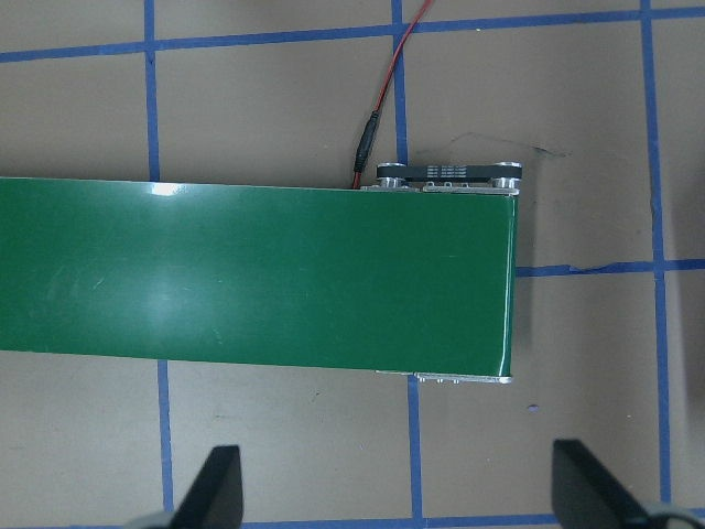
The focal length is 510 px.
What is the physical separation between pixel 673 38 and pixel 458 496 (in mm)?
489

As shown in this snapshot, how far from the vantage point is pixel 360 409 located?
500mm

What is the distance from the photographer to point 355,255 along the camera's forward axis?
16.99 inches

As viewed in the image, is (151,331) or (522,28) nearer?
(151,331)

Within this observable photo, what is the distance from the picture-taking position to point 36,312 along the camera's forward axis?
435 mm

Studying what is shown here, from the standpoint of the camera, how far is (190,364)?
504mm

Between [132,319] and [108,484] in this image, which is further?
[108,484]

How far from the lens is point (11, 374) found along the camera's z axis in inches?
20.05

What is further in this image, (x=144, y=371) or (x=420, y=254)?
(x=144, y=371)

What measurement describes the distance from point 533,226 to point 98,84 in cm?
45.0

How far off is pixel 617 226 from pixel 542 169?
9.1cm

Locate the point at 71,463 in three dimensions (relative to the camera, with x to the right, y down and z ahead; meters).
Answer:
(-0.290, 0.204, 0.510)

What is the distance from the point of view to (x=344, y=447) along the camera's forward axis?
0.50 m

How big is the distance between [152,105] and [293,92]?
0.14 m

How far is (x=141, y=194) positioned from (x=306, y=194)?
14.2cm

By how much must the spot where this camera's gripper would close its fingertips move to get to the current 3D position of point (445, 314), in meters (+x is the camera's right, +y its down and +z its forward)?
(0.062, -0.015, 0.269)

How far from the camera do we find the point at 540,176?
0.49 meters

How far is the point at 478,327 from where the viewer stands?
1.402 feet

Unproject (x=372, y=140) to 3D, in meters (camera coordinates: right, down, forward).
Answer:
(0.013, -0.117, 0.495)

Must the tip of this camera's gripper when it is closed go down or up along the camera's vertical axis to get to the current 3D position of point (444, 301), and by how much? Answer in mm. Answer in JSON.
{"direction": "up", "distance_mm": 26}

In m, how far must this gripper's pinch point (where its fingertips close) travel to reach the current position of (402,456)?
0.37

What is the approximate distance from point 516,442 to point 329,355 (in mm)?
212

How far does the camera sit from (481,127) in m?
0.49

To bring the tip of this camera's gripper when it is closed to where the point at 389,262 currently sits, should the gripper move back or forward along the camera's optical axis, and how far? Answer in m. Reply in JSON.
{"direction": "forward", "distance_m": 0.271}

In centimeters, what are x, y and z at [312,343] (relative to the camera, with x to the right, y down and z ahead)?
(-4.0, 7.0, 43.4)
